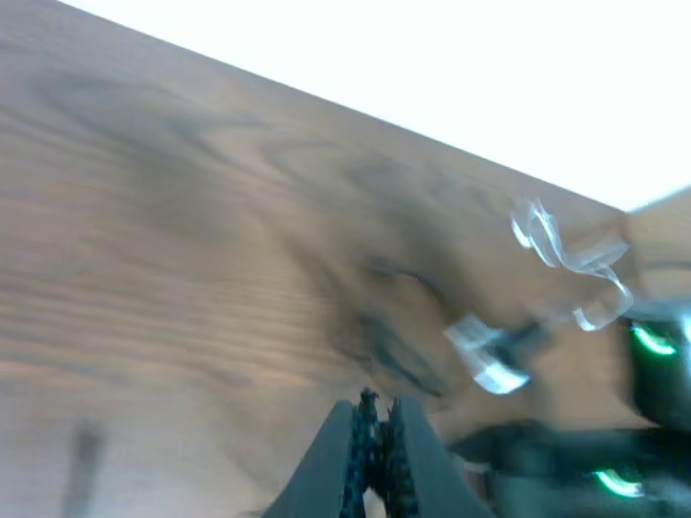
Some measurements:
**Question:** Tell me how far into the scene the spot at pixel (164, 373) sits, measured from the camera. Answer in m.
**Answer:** 0.390

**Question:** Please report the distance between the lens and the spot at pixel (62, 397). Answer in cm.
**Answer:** 34.8

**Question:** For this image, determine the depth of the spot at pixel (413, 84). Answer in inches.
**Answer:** 22.7

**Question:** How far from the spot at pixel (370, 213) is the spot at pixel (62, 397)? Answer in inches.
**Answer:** 14.0

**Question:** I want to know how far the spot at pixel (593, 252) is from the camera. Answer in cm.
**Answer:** 82.8

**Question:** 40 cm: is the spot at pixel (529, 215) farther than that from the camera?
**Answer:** Yes

